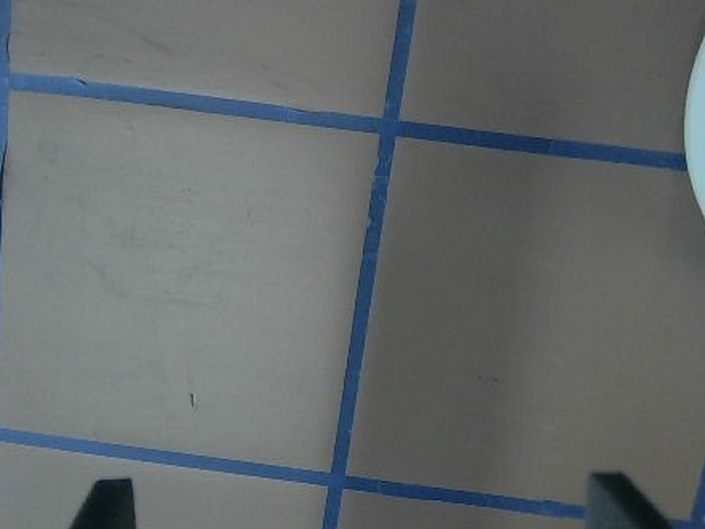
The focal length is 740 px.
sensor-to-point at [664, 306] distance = 18.7 in
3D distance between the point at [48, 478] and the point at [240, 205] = 9.2 in
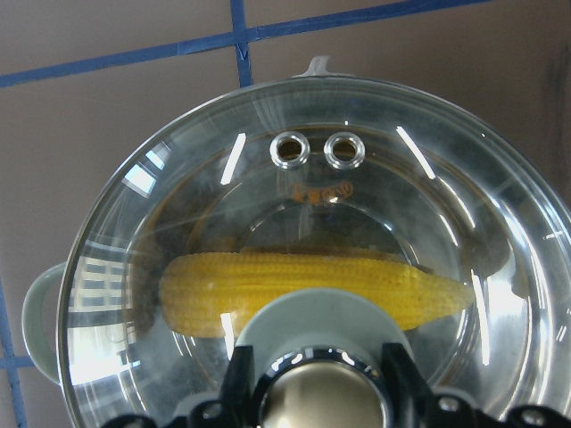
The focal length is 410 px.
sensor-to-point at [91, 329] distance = 8.0 in
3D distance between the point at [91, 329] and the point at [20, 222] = 7.8 in
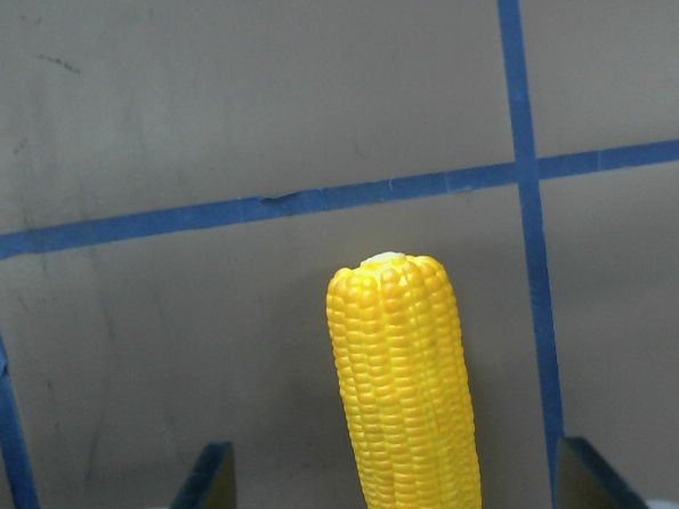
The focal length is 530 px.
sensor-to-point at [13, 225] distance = 8.5 in
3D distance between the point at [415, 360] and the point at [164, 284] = 4.3 in
